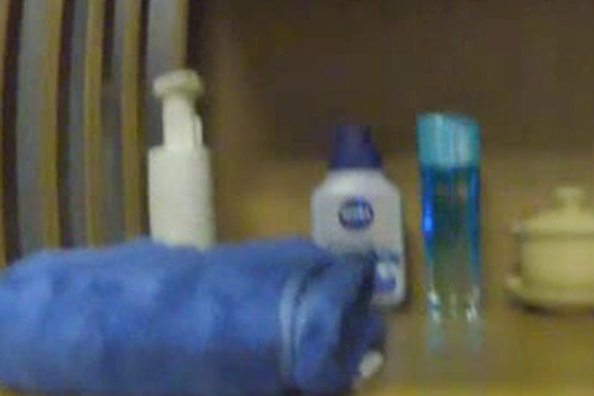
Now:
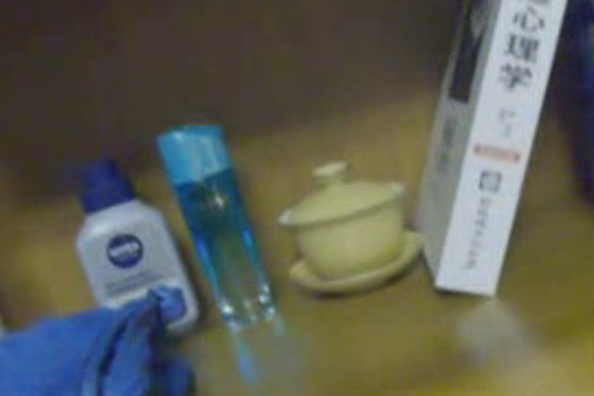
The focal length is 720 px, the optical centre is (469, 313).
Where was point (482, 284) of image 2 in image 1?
out of view
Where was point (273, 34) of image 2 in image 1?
[553, 63]
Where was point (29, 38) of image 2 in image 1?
[324, 11]
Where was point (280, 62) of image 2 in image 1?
[553, 91]
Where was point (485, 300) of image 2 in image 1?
out of view
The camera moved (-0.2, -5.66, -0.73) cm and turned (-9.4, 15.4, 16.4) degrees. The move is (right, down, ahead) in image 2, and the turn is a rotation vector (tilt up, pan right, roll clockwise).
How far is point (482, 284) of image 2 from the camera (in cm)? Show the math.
In image 1: out of view, so can't triangulate
Depth: about 38.5 cm
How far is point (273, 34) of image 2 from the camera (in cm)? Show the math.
In image 1: (553, 63)
Lens distortion: too large to triangulate
Depth: about 46.2 cm
